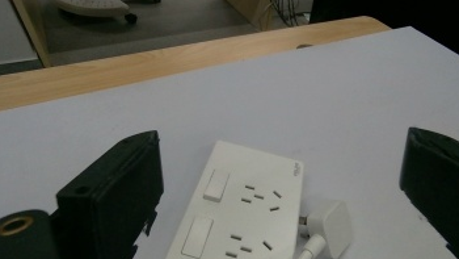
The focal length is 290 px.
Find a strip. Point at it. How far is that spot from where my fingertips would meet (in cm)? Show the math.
Where the fingertips would meet: at (276, 145), depth ~ 11.4 cm
Strip: at (236, 225), depth ~ 21.2 cm
Ahead = object depth - fingertip depth = 21.2 - 11.4 = 9.8 cm
Right of the fingertips ~ -2.1 cm
Down from the fingertips ~ 6.6 cm
Total distance = sqrt(ahead**2 + right**2 + down**2) = sqrt(9.8**2 + (-2.1)**2 + 6.6**2) = 12.0 cm
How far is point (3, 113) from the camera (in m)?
0.29
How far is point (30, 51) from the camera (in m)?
1.21
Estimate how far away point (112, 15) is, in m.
1.59
